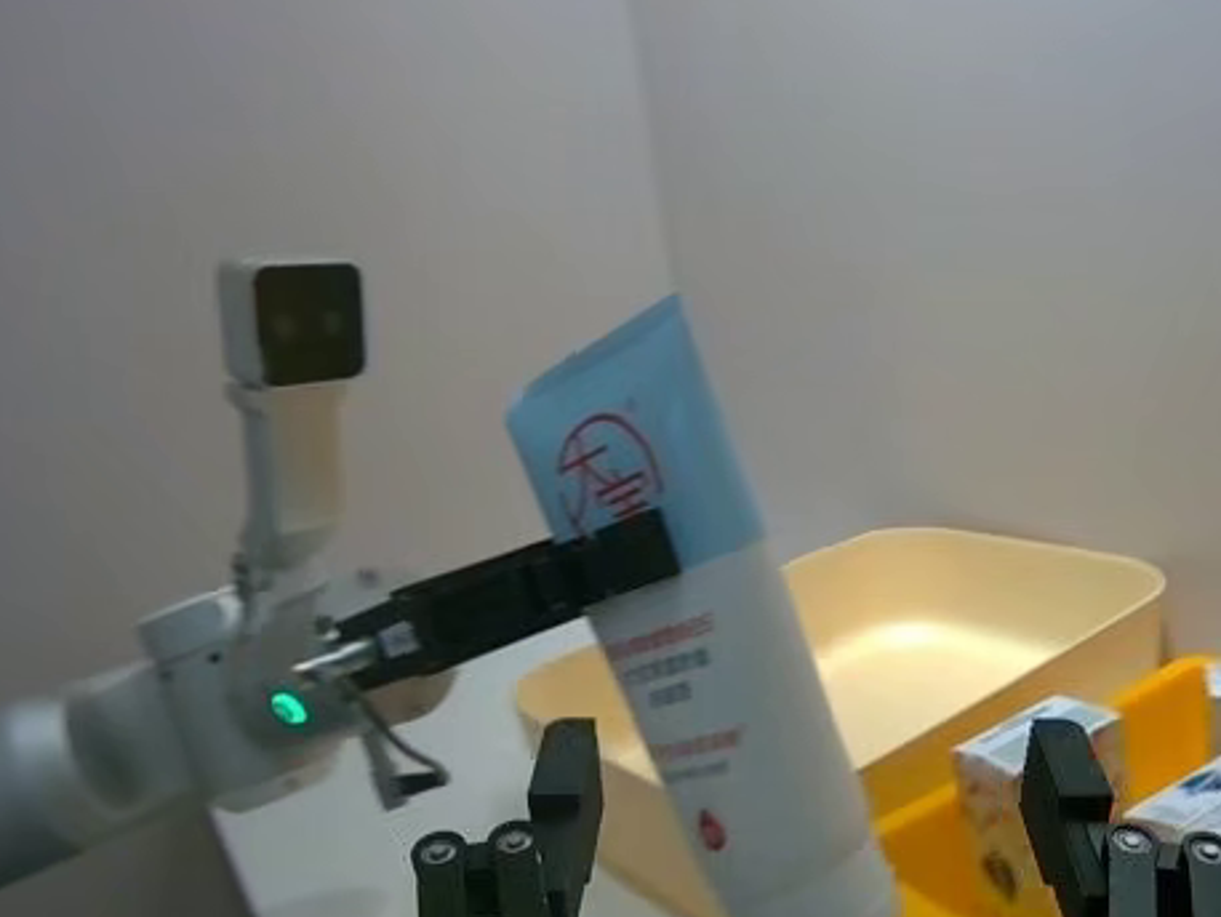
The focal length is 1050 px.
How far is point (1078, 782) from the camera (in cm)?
15.7
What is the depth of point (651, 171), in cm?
94.6
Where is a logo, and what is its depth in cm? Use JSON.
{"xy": [606, 465], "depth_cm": 27.1}
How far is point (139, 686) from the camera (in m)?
0.424
